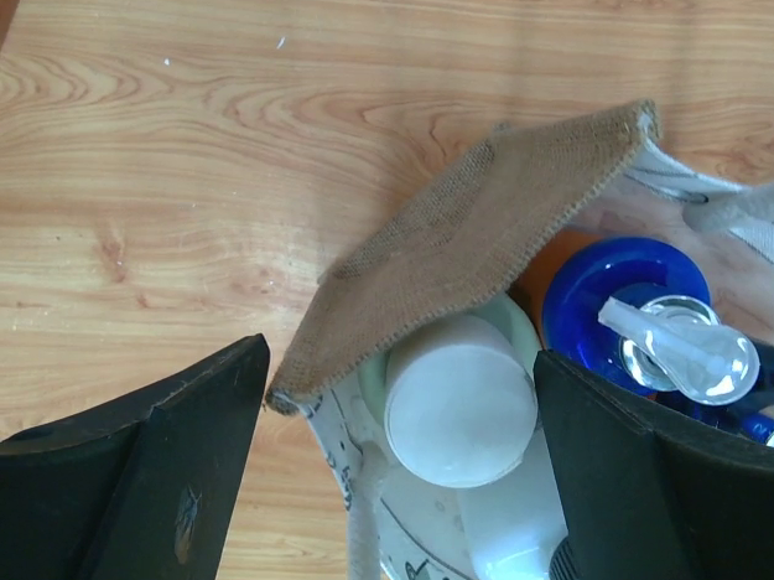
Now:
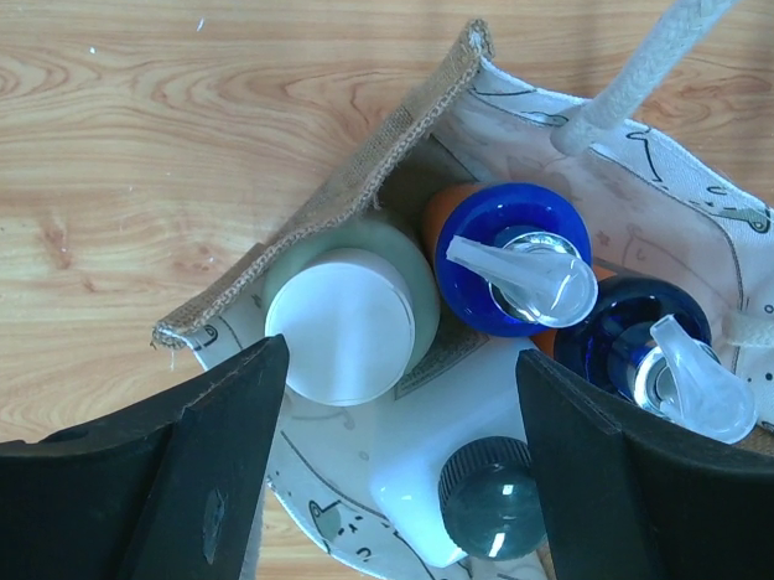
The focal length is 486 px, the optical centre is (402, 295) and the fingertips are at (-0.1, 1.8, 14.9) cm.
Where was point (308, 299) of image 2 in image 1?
[437, 381]
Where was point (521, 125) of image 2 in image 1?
[646, 193]
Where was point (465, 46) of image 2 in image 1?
[628, 125]
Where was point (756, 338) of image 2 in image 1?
out of view
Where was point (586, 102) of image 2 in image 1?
[744, 190]
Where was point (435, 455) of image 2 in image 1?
[545, 533]
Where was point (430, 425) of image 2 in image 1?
[538, 504]
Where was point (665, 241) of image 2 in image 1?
[761, 309]
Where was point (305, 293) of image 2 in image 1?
[434, 374]
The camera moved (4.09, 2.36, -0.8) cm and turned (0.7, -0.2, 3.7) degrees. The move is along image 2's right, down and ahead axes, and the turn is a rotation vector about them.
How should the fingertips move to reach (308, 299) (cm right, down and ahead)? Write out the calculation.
Same point in image 1: (437, 381)
Lens distortion: small
With the camera's turn undone = (437, 381) rotated by (-0.7, 0.2, -3.7) degrees = (444, 385)
Parallax in x = 444 - 308 = 136 px
Pixels from centre = 444 - 402 = 42 px
Depth = (focal length * move right - pixels from centre * move ahead) / parallax = (486 * 4.09 - 42 * (-0.8)) / 136 = (1987.74 - (-33.6)) / 136 = 2021.34 / 136 = 14.9 cm
Right of the camera = (x - centre x) * depth / focal length = (308 - 402) * 14.9 / 486 = -2.9 cm
Down from the camera = (y - centre y) * depth / focal length = (299 - 295) * 14.9 / 486 = 0.1 cm
From the fingertips = (right, down, depth) - fingertips = (-2.9, 0.1, 14.9) - (-0.1, 1.8, 14.9) = (-2.8, -1.7, 0.0) cm
If I closed now, would that point be between the fingertips? maybe
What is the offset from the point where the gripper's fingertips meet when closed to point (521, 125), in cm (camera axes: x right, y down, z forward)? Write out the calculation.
Same point in image 1: (646, 193)
Lens distortion: small
With the camera's turn undone = (646, 193) rotated by (-0.7, 0.2, -3.7) degrees = (641, 183)
Parallax in x = 641 - 521 = 120 px
Pixels from centre = 641 - 402 = 239 px
Depth = (focal length * move right - pixels from centre * move ahead) / parallax = (486 * 4.09 - 239 * (-0.8)) / 120 = (1987.74 - (-191.2)) / 120 = 2178.94 / 120 = 18.2 cm
Right of the camera = (x - centre x) * depth / focal length = (521 - 402) * 18.2 / 486 = 4.5 cm
Down from the camera = (y - centre y) * depth / focal length = (125 - 295) * 18.2 / 486 = -6.4 cm
From the fingertips = (right, down, depth) - fingertips = (4.5, -6.4, 18.2) - (-0.1, 1.8, 14.9) = (4.6, -8.2, 3.3) cm
If I closed now, would that point be between the fingertips? no
